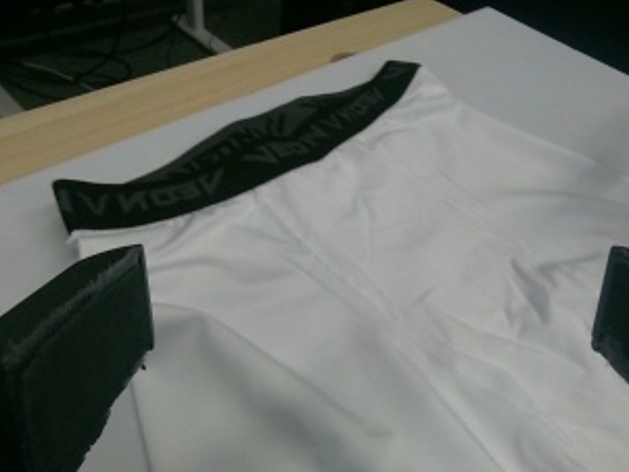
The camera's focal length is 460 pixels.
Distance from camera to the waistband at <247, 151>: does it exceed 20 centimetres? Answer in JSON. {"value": true}
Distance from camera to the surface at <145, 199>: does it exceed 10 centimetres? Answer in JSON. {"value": true}
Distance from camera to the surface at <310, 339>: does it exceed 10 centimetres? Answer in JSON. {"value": true}
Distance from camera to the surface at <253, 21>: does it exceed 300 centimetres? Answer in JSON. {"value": false}
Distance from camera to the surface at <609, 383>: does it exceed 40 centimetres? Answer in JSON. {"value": false}
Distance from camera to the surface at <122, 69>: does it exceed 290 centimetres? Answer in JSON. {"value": false}
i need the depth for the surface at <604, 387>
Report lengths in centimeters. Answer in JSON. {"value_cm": 24.3}
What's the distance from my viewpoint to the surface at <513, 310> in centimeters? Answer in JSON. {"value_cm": 26.9}
